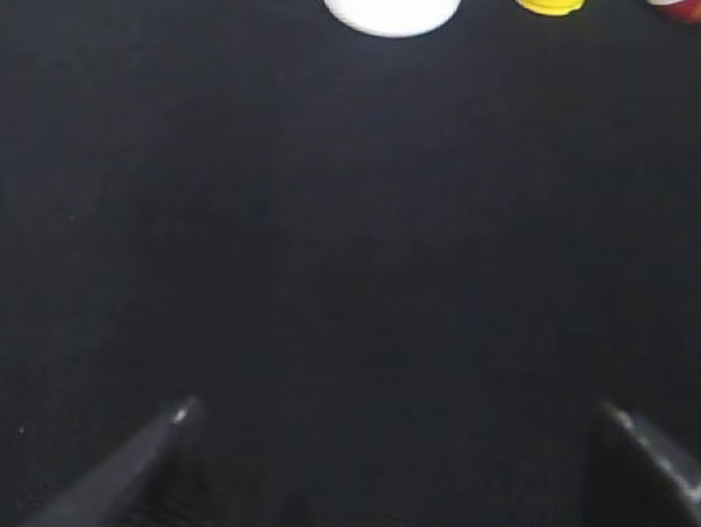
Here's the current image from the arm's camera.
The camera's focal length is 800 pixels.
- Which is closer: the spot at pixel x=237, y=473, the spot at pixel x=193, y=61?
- the spot at pixel x=237, y=473
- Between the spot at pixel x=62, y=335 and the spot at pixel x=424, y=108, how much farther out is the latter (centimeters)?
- 10.2 cm
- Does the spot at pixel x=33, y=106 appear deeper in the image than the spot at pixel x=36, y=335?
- yes
